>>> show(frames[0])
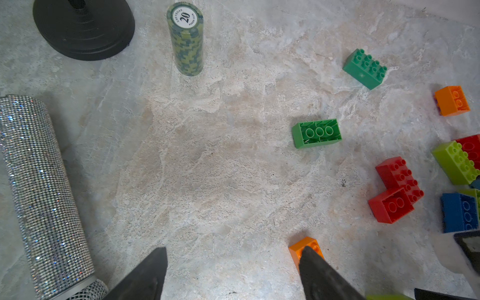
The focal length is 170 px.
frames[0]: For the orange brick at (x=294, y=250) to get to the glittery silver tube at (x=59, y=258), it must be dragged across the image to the left.
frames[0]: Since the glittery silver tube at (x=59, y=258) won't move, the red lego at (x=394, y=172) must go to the left in the image to meet it.
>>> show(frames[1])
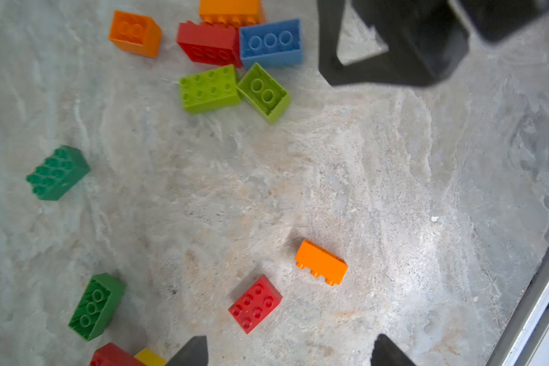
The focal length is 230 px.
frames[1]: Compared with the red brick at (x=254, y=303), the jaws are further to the right in the image.
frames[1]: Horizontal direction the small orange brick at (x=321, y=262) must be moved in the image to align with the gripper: left.
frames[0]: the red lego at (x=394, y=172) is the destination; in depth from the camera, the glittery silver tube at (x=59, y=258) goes farther
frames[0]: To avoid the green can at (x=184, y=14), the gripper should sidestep right.
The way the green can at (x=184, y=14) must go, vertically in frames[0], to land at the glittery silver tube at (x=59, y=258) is down.
